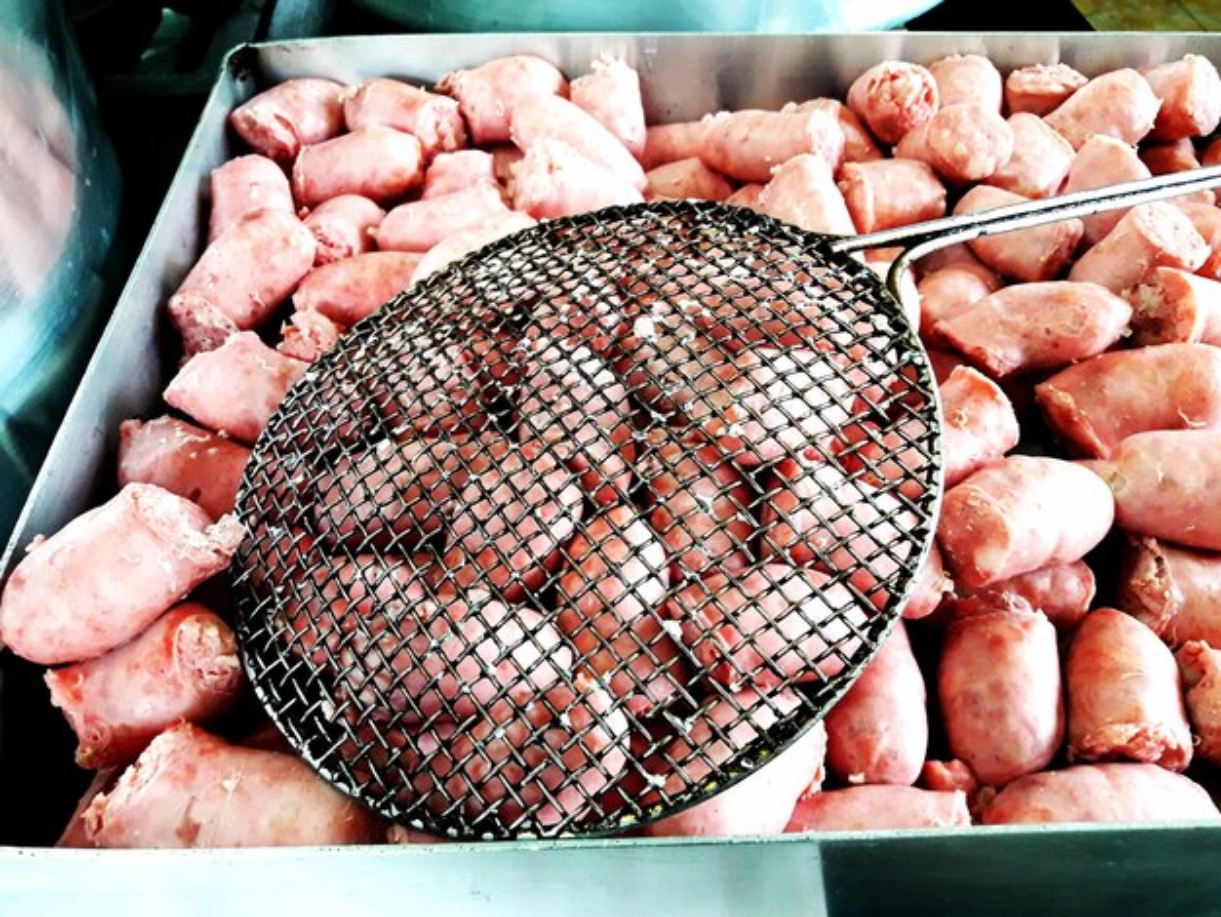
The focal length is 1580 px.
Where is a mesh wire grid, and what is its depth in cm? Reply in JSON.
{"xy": [588, 523], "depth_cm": 48.3}
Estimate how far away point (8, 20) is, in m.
0.59
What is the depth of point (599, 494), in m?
0.49
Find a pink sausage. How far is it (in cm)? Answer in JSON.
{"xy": [221, 798], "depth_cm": 46.8}
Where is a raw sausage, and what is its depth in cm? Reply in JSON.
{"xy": [149, 685], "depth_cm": 49.0}
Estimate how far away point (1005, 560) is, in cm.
50.0
